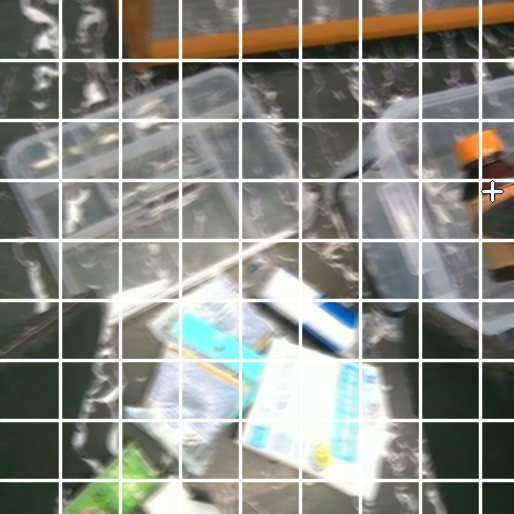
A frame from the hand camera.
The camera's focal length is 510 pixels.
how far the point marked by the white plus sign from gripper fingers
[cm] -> About 24.1 centimetres straight-line.
